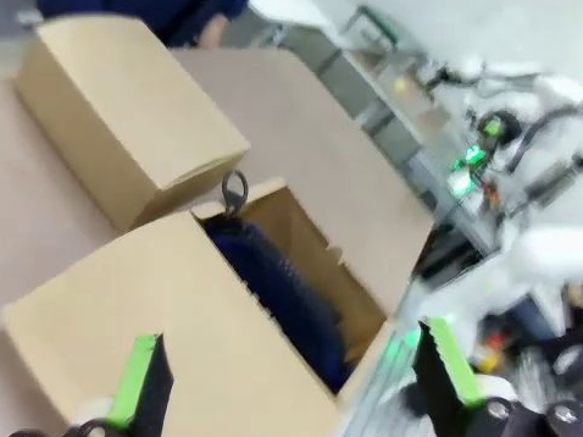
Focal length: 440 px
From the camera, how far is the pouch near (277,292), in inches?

17.6 inches

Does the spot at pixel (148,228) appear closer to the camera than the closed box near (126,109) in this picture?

Yes

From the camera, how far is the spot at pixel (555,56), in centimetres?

277.2 centimetres

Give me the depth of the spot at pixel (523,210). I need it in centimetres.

252.2 centimetres

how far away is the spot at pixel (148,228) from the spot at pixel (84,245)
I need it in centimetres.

8.9 centimetres

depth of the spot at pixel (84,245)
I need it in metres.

0.405 metres

